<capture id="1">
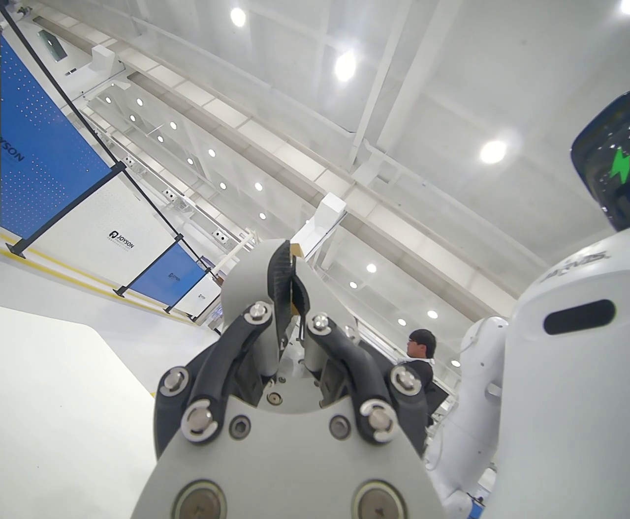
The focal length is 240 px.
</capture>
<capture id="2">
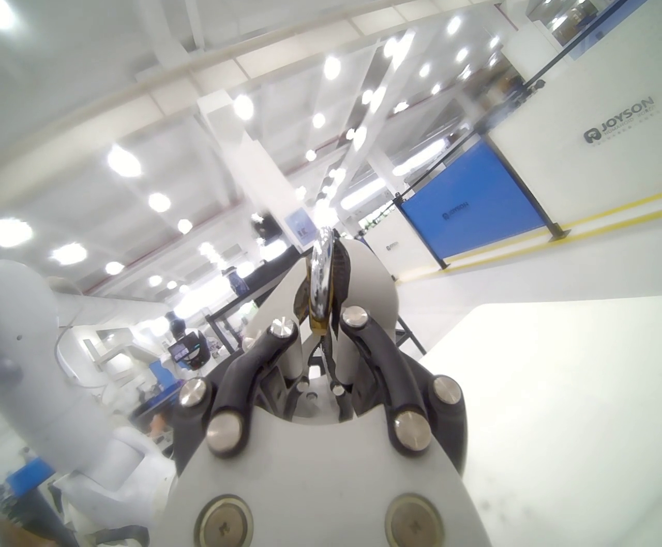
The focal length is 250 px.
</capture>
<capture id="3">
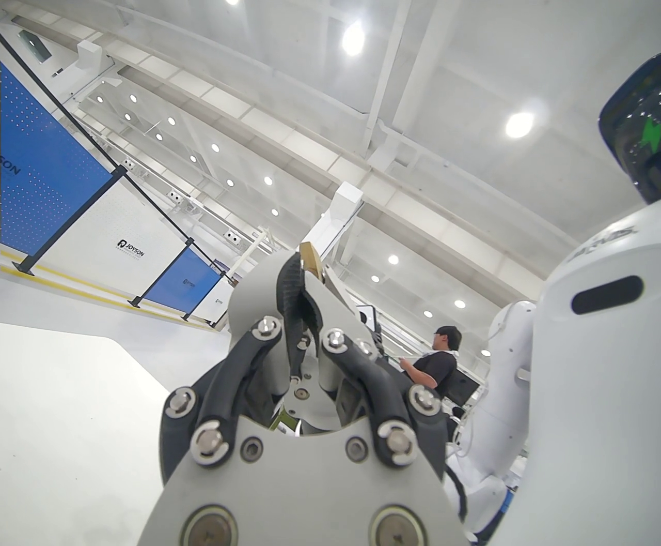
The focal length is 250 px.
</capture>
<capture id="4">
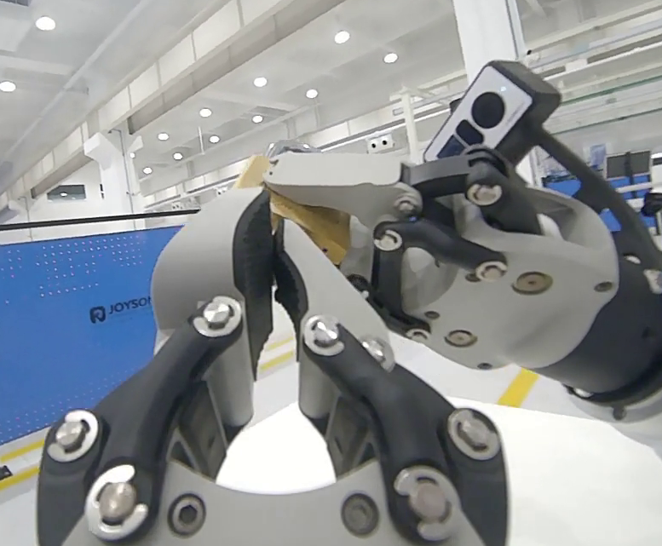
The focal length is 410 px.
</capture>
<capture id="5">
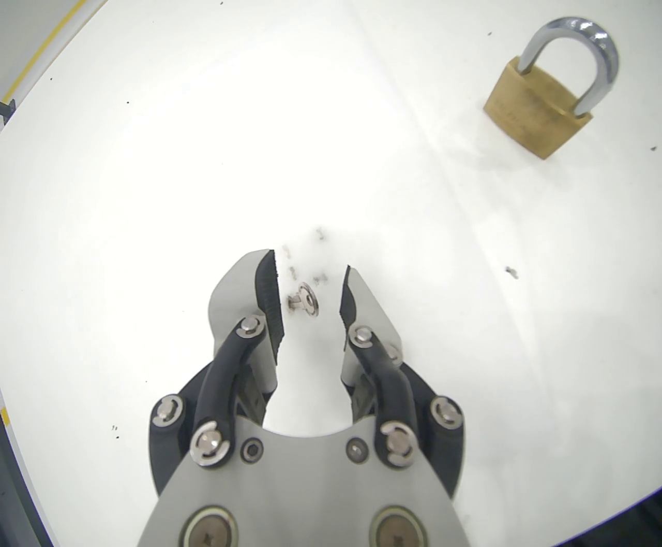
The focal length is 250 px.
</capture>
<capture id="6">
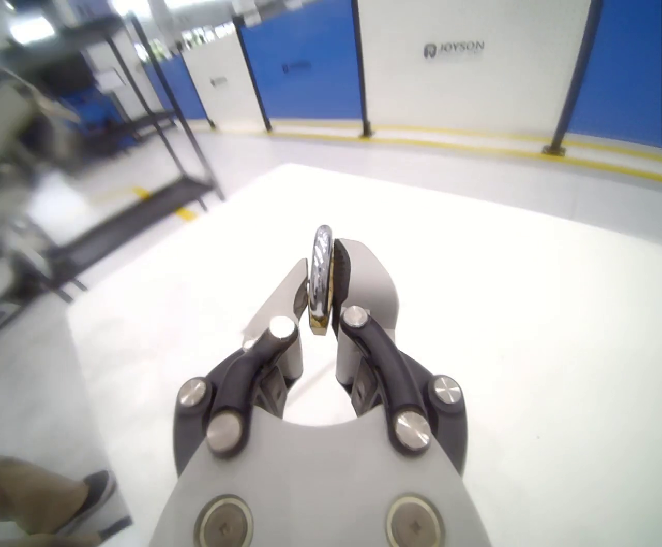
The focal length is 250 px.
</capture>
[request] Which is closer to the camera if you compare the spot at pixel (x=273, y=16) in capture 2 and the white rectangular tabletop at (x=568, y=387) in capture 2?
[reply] The white rectangular tabletop at (x=568, y=387) in capture 2
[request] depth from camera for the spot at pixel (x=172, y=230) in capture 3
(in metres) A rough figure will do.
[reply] Approx. 3.0 m
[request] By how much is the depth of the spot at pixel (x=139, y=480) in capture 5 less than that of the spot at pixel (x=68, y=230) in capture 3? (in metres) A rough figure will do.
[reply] 1.8 m
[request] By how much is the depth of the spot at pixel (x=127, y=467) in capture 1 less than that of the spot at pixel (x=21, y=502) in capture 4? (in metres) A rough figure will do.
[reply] 1.1 m
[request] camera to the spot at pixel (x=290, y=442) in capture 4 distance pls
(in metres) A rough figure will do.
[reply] Approx. 0.6 m
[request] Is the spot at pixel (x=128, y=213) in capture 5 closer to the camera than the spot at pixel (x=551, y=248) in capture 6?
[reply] Yep
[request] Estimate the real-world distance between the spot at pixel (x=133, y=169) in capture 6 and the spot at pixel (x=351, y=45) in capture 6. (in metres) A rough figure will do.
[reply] Approx. 2.8 m
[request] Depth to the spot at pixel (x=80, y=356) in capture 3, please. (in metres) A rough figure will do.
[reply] Approx. 0.5 m
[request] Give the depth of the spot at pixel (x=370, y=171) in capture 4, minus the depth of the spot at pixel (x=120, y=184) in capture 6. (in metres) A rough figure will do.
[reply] -2.5 m
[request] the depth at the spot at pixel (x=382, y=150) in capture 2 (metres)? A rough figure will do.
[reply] Approx. 5.1 m
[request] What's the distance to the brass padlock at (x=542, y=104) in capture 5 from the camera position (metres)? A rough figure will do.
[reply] Approx. 0.1 m
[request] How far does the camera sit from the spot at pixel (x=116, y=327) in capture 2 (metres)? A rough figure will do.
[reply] Approx. 4.2 m
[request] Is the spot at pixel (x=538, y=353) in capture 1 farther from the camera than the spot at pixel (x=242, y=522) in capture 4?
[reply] Yep
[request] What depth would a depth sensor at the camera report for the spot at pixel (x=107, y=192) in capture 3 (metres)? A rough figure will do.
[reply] Approx. 2.0 m
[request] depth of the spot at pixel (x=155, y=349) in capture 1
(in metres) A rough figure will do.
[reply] Approx. 2.5 m
